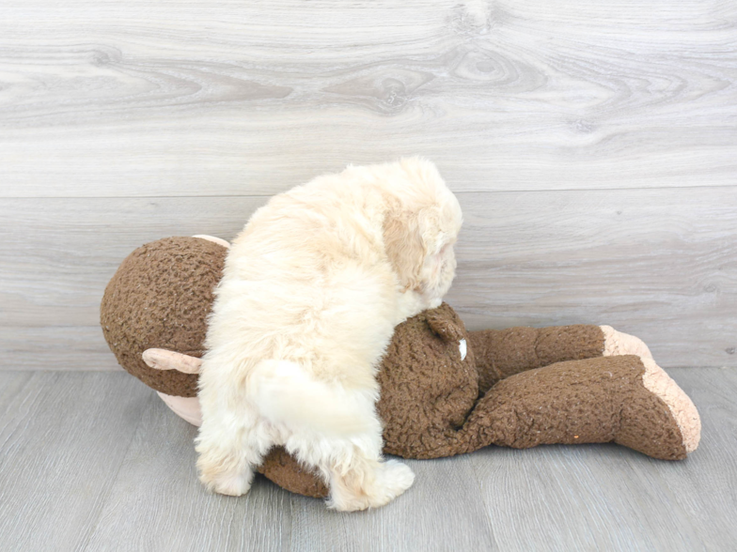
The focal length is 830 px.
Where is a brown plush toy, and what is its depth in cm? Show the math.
Location: (415, 373)
Endpoints: (101, 316), (697, 420)
Span in pixels = sqrt((697 - 101)**2 + (420 - 316)**2) = 605 px
Actual span ~ 52.0 cm
Depth = focal length * actual span / span in pixels = 830 * 52.0 / 605 = 71.3 cm
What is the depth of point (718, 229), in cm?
81.9
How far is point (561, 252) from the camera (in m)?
0.831
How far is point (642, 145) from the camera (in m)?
0.800
